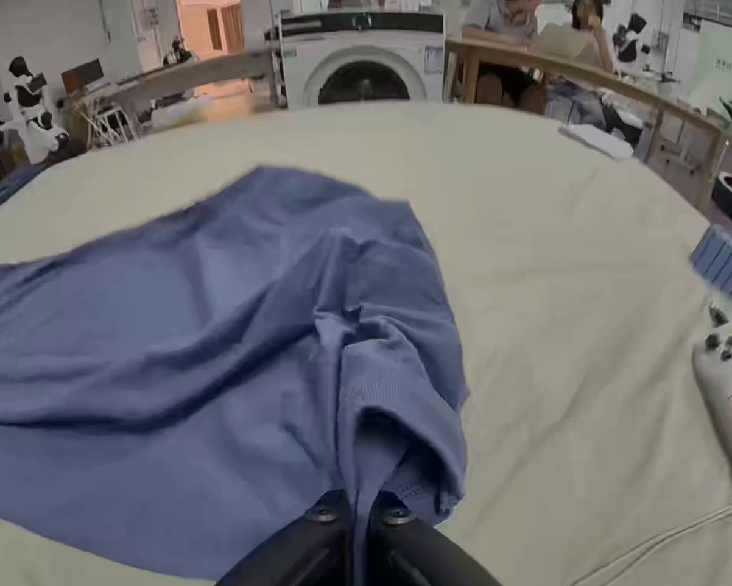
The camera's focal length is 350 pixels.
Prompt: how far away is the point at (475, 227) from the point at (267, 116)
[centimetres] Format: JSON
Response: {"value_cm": 66.6}

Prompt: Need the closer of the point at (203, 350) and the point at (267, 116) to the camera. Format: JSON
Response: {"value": "point at (203, 350)"}

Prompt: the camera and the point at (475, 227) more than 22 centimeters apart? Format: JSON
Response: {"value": true}

